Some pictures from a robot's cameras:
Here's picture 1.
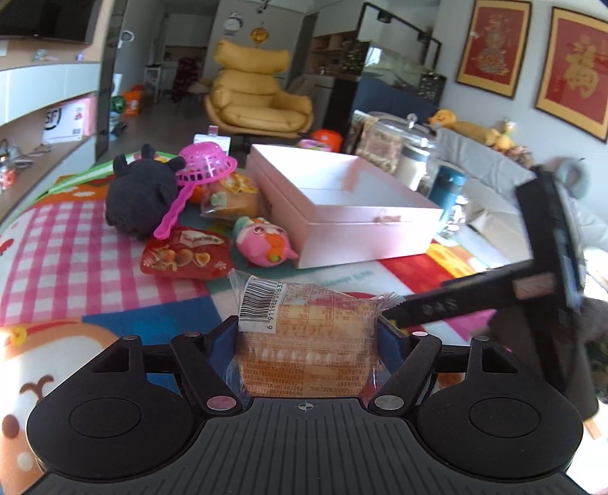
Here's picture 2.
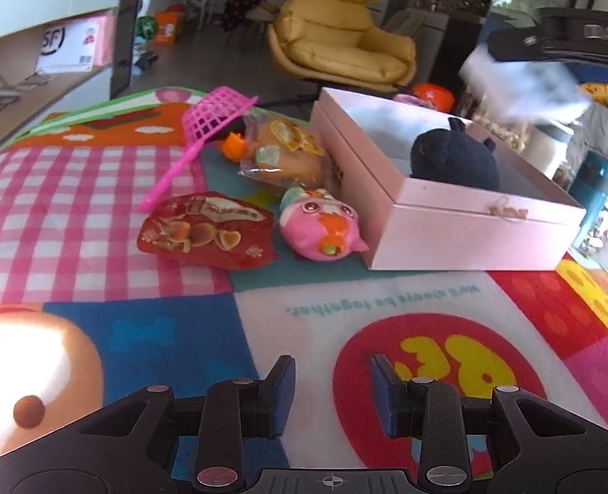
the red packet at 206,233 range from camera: 22.3 cm
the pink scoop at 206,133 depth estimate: 30.3 cm
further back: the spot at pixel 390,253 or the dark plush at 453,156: The dark plush at 453,156
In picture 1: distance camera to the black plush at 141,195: 21.9 cm
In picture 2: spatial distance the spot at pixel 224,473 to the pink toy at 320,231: 17.0 cm
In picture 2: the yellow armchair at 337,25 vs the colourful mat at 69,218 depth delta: 178.6 cm
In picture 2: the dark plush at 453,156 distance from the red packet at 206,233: 22.5 cm
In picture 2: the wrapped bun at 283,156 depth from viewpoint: 27.2 cm
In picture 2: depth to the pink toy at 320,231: 22.1 cm
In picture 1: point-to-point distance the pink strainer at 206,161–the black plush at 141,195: 9.3 cm
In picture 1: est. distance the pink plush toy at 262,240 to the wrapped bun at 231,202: 7.0 cm
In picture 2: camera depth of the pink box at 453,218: 23.9 cm
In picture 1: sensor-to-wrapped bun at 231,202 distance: 28.3 cm
